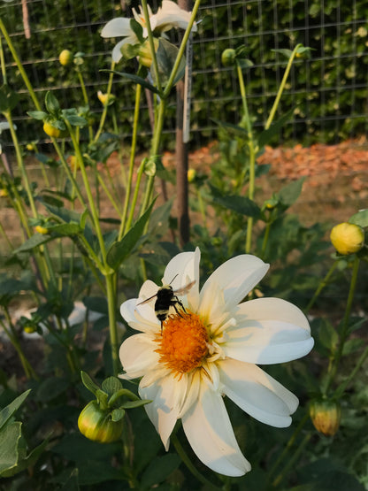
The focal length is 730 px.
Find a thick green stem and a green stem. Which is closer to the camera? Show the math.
Thick green stem: pixel (130, 163), depth ~ 44.9 cm
Green stem: pixel (250, 157), depth ~ 55.0 cm
Depths: 44.9 < 55.0
Closer: thick green stem
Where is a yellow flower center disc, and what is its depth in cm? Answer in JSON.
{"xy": [183, 342], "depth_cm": 34.0}
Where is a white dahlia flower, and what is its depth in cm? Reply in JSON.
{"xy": [213, 355], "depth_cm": 34.7}
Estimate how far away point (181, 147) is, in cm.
54.9
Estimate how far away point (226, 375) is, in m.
0.337
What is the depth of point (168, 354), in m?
0.341
